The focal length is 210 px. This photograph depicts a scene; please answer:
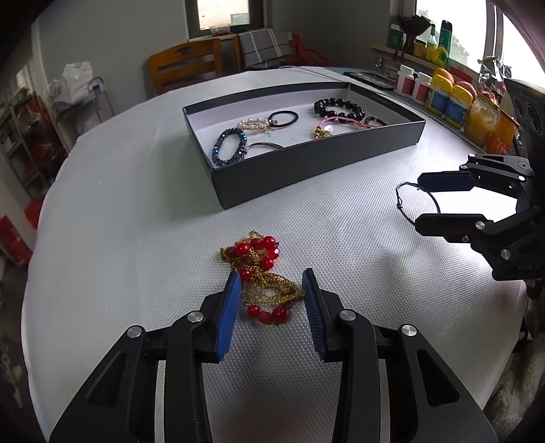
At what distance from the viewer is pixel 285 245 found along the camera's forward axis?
0.479ft

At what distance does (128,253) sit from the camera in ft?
0.472

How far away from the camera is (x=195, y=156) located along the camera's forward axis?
0.726ft

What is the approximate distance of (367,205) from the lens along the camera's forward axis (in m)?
0.169

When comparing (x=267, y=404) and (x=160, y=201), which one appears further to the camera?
(x=160, y=201)

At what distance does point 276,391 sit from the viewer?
88mm

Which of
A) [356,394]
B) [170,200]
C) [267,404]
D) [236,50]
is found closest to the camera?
[356,394]

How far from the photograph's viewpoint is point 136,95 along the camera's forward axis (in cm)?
85.7

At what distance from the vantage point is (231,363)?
98 millimetres

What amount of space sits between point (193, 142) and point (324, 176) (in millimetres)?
169

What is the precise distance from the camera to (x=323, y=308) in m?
0.084

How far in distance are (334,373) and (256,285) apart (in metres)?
0.073

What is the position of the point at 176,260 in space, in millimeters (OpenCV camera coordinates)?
(-70, 25, 140)

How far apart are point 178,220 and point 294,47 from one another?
1.307 metres

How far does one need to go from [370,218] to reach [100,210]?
273 millimetres

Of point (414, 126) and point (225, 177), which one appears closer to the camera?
point (225, 177)

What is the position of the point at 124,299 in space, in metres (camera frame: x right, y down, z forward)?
(-0.109, 0.055, 0.119)

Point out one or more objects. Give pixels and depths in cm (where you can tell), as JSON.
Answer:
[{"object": "white table", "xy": [136, 204], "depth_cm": 17.7}, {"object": "red-bead chain", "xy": [264, 273]}]
